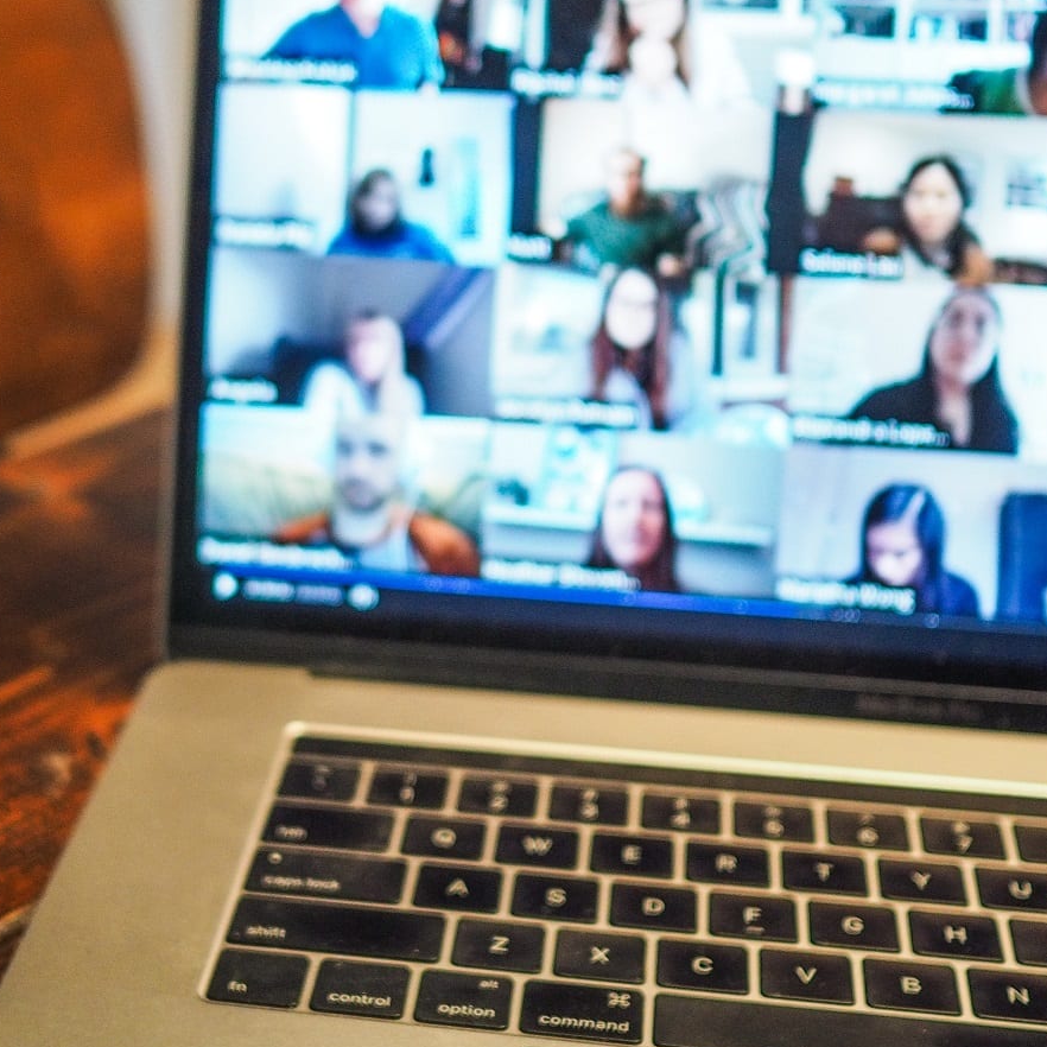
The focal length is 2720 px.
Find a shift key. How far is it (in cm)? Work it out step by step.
Location: (336, 928)
Opposite edges: (232, 919), (445, 938)
Span in pixels = sqrt((445 - 232)^2 + (938 - 919)^2) = 214 px
Physical span ≈ 4.0 cm
Distance = focal length * physical span / span in pixels = 2720 * 4.0 / 214 = 50.8 cm
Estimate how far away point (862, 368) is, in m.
0.573
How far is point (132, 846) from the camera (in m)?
0.539
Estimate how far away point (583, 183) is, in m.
0.582
